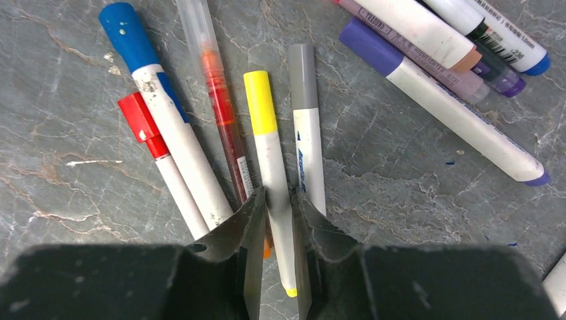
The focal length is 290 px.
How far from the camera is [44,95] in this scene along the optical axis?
0.514 feet

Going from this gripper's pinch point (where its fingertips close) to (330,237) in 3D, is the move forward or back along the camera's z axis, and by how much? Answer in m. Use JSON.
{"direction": "back", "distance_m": 0.066}

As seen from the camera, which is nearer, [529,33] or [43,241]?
[529,33]

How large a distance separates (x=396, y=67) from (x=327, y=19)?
0.133 feet

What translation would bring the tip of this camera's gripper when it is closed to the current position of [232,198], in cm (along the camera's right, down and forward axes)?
(-2.6, 0.4, 1.2)

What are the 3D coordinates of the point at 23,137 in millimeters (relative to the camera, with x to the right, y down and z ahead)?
(-147, -13, 162)

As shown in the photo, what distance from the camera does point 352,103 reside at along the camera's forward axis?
0.146 metres

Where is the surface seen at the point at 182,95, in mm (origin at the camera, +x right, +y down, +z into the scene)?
(-52, -34, 151)

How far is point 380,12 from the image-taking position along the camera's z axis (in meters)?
0.120

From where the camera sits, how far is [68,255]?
0.034m

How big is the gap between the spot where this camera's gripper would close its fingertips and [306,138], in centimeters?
3.2

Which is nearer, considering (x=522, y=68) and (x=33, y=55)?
(x=522, y=68)

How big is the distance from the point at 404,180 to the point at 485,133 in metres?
0.043

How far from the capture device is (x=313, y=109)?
0.141 metres

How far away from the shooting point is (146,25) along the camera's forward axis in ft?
0.477

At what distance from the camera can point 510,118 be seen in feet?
0.466

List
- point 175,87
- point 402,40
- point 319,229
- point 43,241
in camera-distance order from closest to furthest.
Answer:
1. point 319,229
2. point 402,40
3. point 175,87
4. point 43,241

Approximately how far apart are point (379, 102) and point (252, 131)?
0.218 feet

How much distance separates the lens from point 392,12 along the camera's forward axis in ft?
0.388

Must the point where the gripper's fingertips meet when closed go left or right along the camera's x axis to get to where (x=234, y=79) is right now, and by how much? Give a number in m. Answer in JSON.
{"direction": "left", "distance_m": 0.022}

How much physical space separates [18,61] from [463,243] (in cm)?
26.1

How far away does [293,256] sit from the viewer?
0.158 m

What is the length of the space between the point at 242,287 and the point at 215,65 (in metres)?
0.111

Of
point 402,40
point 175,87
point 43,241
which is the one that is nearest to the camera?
point 402,40

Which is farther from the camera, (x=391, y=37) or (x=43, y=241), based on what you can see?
(x=43, y=241)

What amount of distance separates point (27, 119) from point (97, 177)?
5.0 centimetres

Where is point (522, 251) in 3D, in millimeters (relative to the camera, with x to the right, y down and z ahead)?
(131, 49, 156)
